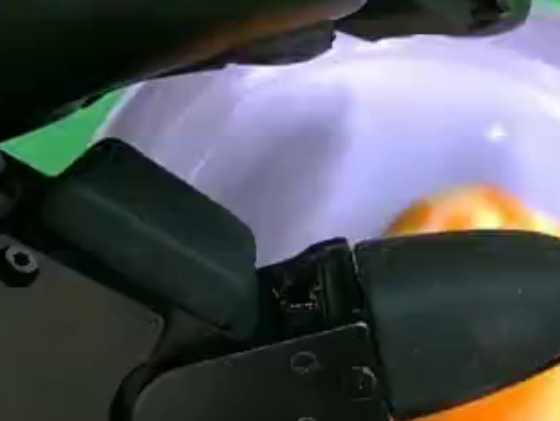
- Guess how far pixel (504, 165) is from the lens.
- 22.1 cm
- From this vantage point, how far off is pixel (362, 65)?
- 24.0 cm
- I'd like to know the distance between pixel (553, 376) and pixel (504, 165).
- 10.6 cm
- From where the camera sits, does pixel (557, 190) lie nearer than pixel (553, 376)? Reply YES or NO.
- NO
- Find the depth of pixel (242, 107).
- 22.8 cm
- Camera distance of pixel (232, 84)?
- 22.9 cm
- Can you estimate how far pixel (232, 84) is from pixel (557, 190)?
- 10.8 cm
